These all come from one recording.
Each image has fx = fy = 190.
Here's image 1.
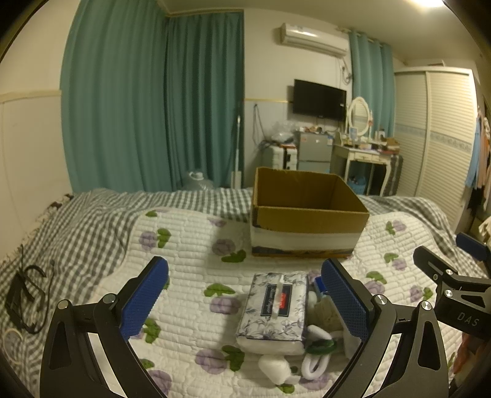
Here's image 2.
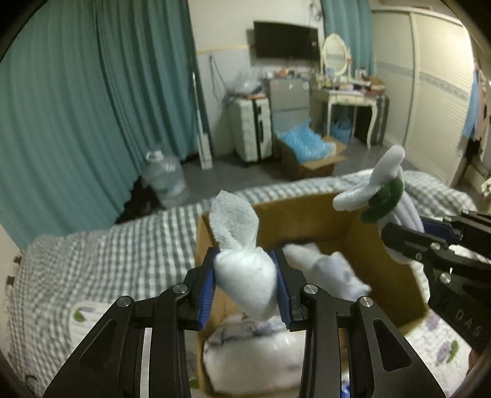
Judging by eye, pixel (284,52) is 139.5 cm from the camera.
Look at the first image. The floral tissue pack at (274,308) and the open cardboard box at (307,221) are 15.2 cm apart.
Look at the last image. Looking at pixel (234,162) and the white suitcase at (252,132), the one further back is pixel (234,162).
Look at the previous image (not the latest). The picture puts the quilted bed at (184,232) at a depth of 37.7 cm.
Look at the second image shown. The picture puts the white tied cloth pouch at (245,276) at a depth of 8.8 cm.
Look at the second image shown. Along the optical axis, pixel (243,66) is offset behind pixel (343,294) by 130.3 cm.
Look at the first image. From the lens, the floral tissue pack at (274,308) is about 21.1 cm away.
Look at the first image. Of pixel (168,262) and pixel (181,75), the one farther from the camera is pixel (181,75).
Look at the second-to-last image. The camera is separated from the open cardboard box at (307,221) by 29.7 cm.
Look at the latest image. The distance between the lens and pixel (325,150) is 133.7 cm.
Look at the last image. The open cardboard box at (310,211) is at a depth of 22.7 cm.
